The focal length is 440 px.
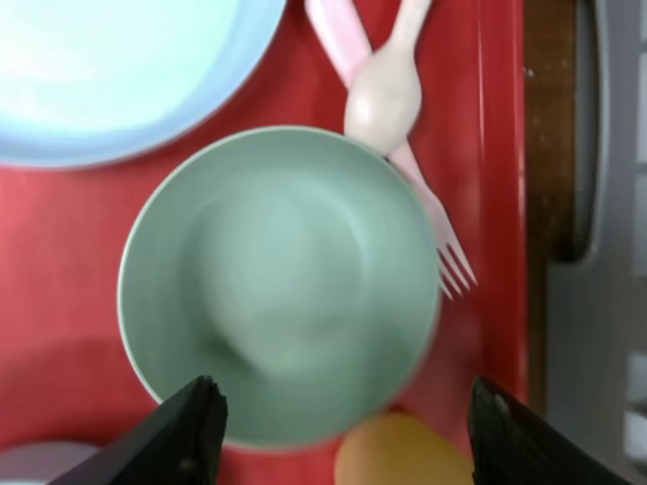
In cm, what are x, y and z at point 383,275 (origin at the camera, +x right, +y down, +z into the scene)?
(2.8, 1.5, 20.4)

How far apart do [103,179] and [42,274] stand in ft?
0.151

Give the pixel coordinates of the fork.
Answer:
[440, 225]

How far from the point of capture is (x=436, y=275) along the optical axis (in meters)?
0.180

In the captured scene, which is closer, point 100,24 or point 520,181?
point 100,24

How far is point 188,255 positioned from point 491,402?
147 mm

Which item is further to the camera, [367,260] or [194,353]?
[367,260]

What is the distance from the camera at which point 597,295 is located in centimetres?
21.7

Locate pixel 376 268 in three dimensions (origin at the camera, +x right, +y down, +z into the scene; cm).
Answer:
(2.6, 1.3, 20.8)

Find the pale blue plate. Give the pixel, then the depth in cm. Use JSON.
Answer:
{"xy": [77, 69], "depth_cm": 17.7}

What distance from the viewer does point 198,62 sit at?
0.603 ft

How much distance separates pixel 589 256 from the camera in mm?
217

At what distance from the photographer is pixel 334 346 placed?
0.209 m

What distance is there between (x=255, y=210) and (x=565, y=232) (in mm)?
175

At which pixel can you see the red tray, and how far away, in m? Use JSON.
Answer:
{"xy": [11, 310], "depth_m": 0.184}

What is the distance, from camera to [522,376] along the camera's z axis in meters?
0.230

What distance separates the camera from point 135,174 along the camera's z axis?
18.8cm

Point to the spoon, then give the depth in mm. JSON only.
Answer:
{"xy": [384, 96], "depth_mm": 192}

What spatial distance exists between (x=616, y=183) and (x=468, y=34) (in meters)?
0.102

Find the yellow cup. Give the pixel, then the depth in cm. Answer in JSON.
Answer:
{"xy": [401, 456], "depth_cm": 18.6}

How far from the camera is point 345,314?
0.215 meters
